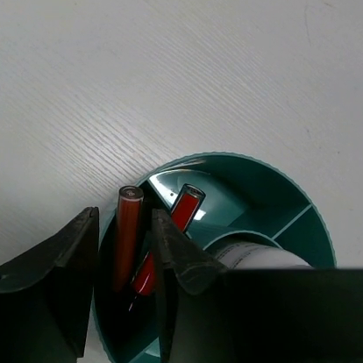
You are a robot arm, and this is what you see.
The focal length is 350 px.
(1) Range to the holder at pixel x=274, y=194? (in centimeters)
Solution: Approx. 22.6 cm
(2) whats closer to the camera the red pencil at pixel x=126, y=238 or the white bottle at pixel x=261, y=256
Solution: The white bottle
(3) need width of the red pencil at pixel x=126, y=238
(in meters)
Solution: Approx. 0.012 m
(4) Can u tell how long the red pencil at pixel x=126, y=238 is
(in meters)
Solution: Approx. 0.061 m
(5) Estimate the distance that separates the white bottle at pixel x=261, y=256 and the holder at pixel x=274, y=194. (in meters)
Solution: Approx. 0.087 m
